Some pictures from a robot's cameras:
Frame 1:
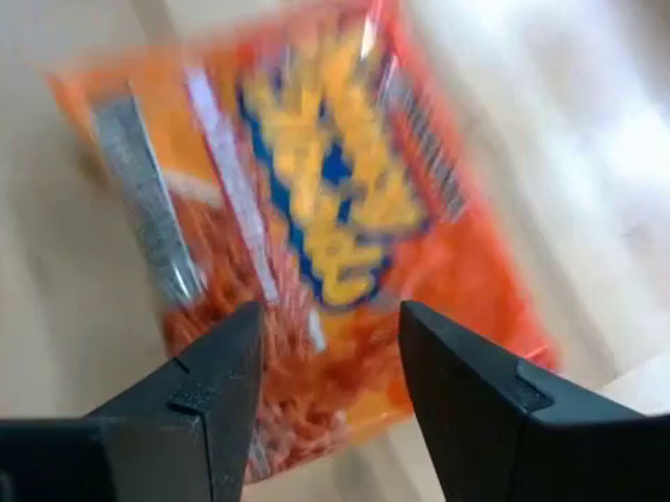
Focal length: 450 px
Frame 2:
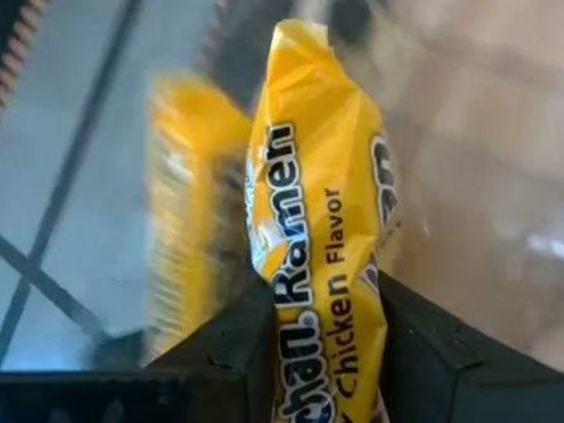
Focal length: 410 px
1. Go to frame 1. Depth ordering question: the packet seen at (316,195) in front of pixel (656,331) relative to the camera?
Yep.
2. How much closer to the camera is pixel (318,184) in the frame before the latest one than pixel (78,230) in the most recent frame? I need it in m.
1.253 meters.
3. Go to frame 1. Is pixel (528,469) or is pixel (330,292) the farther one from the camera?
Pixel (330,292).
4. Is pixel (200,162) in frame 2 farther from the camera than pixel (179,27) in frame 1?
Nope.
